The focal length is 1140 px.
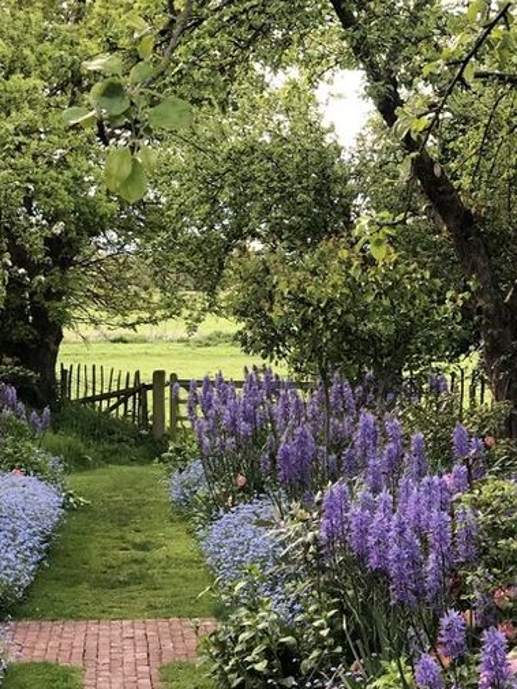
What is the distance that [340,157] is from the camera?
1920cm

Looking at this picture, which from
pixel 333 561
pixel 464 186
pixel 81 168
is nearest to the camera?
pixel 333 561

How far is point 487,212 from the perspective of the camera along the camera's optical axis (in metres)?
15.2

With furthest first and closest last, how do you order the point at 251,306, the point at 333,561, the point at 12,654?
the point at 251,306 > the point at 12,654 > the point at 333,561

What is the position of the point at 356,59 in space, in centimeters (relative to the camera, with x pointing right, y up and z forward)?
(96, 282, 1169)

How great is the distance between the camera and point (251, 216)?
18.9 meters

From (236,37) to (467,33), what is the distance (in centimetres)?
800

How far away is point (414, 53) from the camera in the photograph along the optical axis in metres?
11.4

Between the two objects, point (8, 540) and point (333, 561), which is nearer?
point (333, 561)

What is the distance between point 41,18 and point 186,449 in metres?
7.99

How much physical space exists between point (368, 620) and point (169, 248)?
1476cm

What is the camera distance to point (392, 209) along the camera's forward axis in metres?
16.8

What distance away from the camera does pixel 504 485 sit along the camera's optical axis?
19.6ft

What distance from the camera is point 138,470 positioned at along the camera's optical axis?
18.0 metres

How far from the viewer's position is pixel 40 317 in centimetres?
2094

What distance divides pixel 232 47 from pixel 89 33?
29.0 feet

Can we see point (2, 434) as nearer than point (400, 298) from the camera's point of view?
No

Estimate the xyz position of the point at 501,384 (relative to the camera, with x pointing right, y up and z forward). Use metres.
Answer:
(2.71, -0.45, 13.05)

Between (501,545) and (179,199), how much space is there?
595 inches

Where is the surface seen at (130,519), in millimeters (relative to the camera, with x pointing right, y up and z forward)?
(-1553, -2119, 13671)

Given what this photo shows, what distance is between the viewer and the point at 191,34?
436 inches

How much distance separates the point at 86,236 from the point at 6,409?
5.81 metres

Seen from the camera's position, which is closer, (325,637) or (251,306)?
(325,637)
